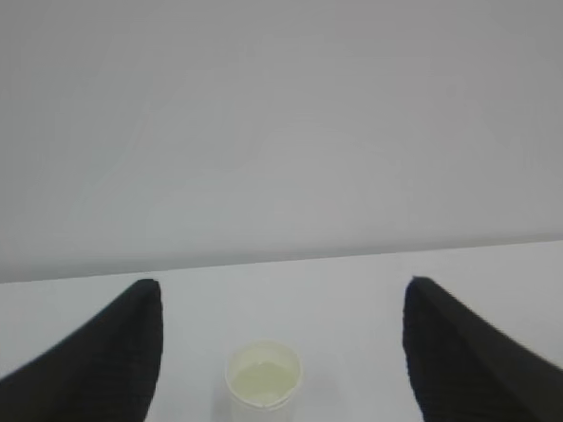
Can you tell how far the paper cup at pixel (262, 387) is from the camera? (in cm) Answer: 41.9 centimetres
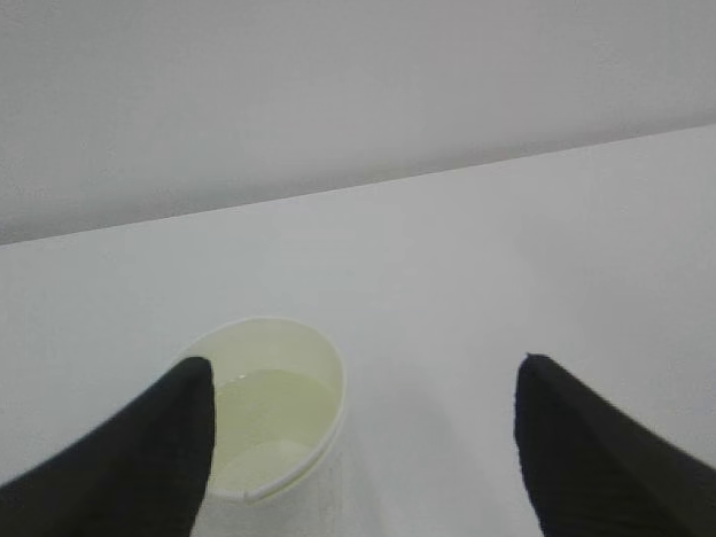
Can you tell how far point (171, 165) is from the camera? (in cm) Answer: 45.8 centimetres
